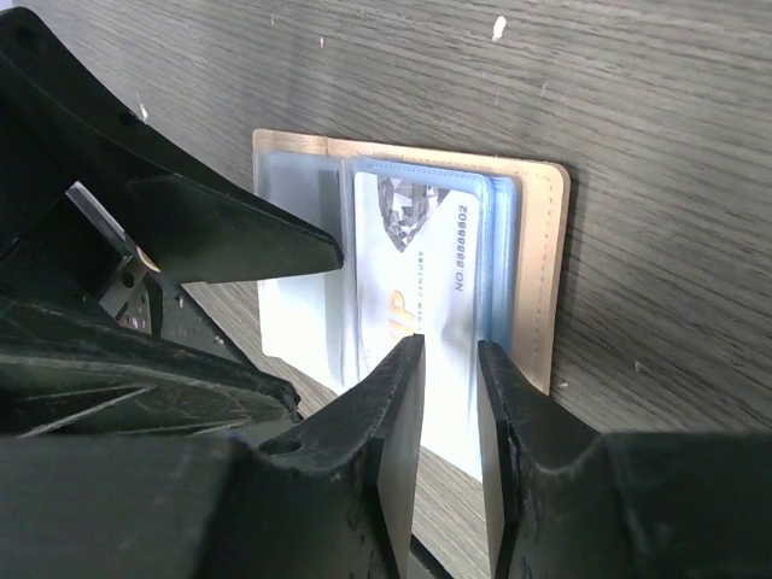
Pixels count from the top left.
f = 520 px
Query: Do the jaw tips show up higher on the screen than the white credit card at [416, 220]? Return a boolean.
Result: False
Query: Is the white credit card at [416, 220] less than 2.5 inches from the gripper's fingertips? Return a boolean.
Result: True
